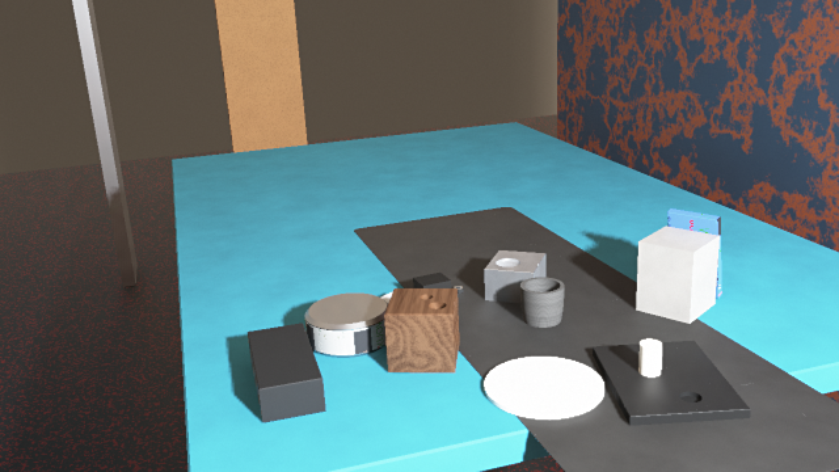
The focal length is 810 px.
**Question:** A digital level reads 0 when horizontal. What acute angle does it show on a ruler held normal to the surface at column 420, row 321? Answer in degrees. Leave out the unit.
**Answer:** 2

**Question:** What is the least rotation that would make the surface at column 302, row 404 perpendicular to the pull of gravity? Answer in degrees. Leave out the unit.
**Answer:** 90

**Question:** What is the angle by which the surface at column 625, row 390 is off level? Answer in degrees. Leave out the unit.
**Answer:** 1

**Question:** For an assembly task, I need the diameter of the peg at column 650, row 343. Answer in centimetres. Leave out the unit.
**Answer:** 2

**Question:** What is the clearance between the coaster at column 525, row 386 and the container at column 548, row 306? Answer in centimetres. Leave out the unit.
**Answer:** 7

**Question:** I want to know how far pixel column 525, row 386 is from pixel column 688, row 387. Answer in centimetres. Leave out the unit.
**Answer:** 13

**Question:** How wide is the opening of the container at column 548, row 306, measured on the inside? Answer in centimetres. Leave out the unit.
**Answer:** 4

